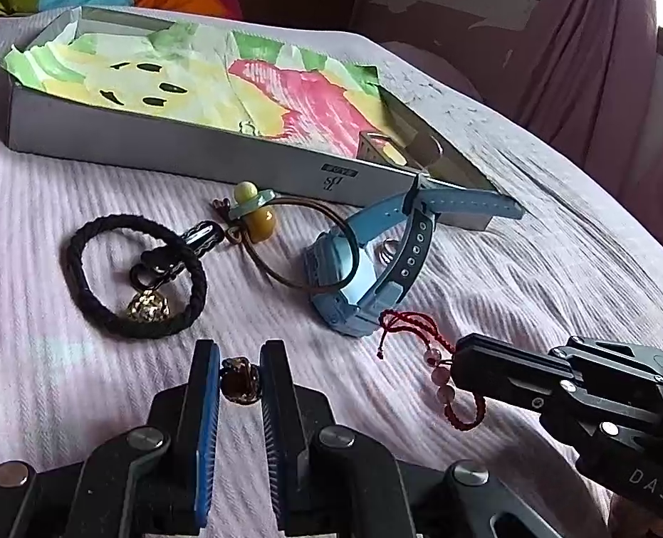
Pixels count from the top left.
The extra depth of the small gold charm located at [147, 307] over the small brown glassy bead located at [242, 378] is 3.2 cm.
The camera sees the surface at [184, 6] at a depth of 105.0 cm.
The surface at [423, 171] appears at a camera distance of 29.0 cm.
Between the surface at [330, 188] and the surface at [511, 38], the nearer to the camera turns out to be the surface at [330, 188].
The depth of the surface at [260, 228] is 20.8 cm.
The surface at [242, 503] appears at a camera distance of 10.8 cm.
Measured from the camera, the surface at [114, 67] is 29.8 cm away.
